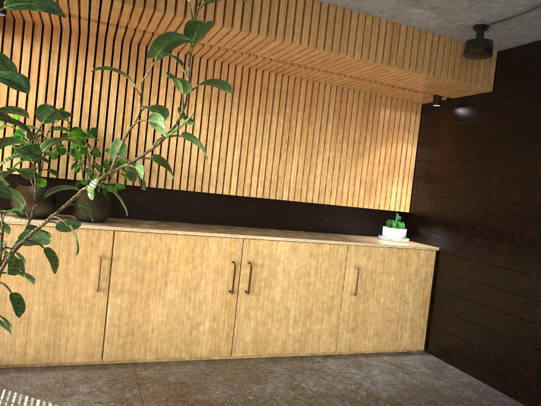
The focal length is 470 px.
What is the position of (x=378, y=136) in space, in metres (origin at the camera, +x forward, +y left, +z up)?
(5.90, -1.35, 0.84)

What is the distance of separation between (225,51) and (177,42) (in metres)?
2.40

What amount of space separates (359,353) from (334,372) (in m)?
0.75

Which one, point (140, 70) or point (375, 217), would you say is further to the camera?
point (375, 217)

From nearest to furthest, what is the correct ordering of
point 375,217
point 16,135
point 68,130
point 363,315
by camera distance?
point 16,135, point 68,130, point 363,315, point 375,217

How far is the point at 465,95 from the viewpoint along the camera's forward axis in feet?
17.7

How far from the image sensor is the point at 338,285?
5.14m

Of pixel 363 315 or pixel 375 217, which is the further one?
pixel 375 217

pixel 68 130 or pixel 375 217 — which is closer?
pixel 68 130

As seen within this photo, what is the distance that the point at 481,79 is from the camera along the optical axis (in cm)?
499

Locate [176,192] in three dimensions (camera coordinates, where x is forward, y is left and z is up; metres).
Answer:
(5.21, 1.05, 0.11)

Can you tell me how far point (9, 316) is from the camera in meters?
3.96

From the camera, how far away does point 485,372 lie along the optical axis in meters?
4.84

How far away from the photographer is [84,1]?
3.67m

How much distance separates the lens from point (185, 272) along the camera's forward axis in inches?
177

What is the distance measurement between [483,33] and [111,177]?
12.3 ft

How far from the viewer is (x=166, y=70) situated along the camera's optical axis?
4.87m

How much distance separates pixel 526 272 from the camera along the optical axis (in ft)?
14.7

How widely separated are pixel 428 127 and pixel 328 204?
1652 millimetres

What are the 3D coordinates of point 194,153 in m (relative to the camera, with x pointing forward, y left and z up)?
(5.05, 0.82, 0.53)

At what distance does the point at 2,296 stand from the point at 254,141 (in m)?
2.88

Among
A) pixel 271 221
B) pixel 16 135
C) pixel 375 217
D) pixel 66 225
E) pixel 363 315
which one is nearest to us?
pixel 66 225

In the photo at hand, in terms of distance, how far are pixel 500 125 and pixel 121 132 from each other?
13.1 ft
